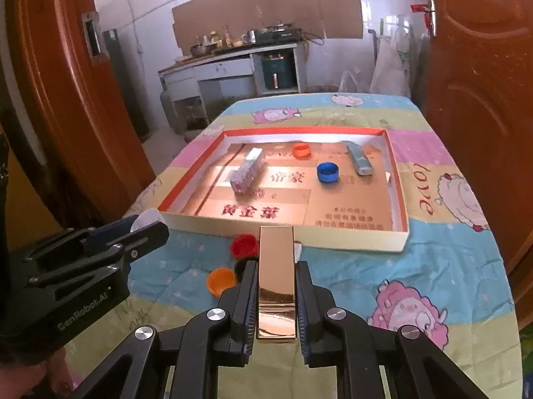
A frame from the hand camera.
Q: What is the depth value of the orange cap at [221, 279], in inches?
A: 8.9
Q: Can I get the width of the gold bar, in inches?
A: 0.6
